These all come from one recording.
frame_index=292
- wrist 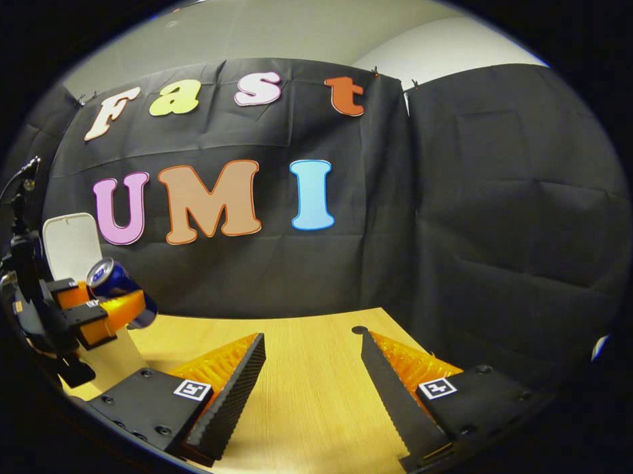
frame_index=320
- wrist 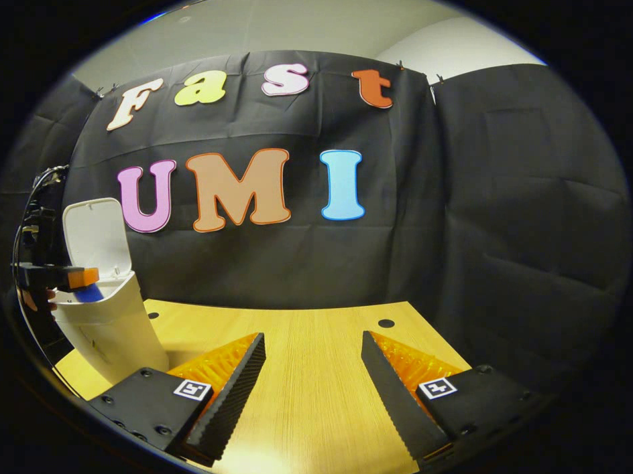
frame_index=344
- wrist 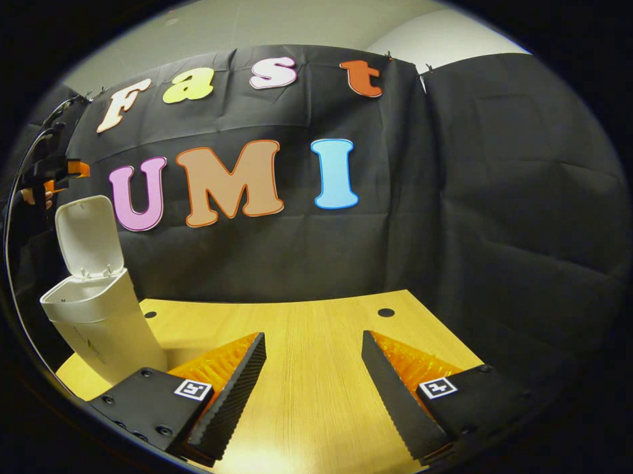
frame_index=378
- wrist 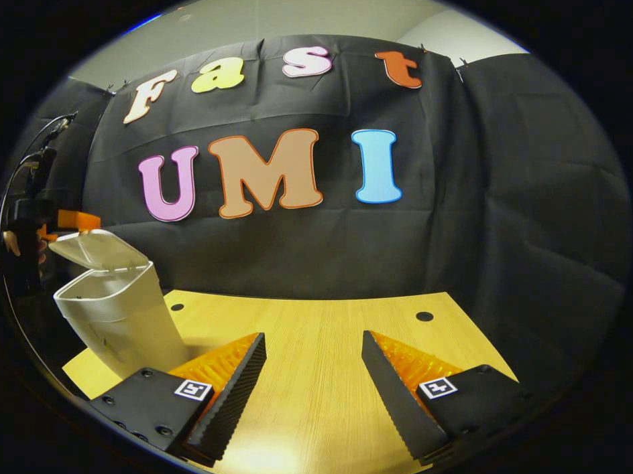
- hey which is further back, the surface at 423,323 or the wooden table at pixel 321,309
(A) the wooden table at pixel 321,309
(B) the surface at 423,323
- A
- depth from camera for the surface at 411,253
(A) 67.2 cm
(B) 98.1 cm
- A
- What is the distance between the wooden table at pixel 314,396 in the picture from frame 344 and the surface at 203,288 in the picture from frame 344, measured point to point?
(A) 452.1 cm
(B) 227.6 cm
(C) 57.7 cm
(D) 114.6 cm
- C
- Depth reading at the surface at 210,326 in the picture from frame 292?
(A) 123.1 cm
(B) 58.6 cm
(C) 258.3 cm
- B
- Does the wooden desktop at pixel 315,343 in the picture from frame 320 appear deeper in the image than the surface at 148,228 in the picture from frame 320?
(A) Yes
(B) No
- B
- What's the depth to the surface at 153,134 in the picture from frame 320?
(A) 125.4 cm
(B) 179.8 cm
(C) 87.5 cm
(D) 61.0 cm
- D
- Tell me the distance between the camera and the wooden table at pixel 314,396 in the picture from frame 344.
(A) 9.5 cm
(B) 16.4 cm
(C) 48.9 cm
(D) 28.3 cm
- D
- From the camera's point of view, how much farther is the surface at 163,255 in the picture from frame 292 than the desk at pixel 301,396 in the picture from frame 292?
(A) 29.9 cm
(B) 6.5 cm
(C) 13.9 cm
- A
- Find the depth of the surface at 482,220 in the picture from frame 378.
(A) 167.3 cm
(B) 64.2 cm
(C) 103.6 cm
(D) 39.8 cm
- B
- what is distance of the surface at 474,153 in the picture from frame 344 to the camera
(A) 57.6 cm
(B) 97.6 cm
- A
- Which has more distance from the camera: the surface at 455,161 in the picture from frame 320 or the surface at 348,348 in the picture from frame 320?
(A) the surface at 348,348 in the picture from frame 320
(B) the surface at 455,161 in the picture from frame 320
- B
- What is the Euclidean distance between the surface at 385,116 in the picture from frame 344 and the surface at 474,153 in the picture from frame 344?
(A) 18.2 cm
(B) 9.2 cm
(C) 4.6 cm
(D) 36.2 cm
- D
